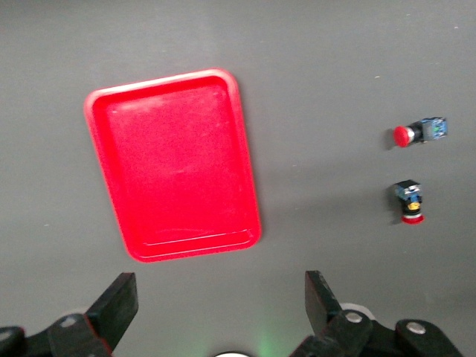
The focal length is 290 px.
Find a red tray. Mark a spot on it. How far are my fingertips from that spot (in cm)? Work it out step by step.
Where the fingertips would meet: at (222, 290), depth ≈ 16.4 cm
Red tray: at (169, 137), depth ≈ 53.1 cm
Forward = object depth − fingertip depth = 53.1 − 16.4 = 36.7 cm
Right of the fingertips ≈ -12.1 cm
Down from the fingertips ≈ -14.3 cm
Total distance = √(forward² + right² + down²) = √(36.7² + (-12.1)² + (-14.3)²) = 41.2 cm
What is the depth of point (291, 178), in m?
0.55
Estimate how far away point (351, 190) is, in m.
0.56
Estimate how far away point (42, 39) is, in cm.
49.3
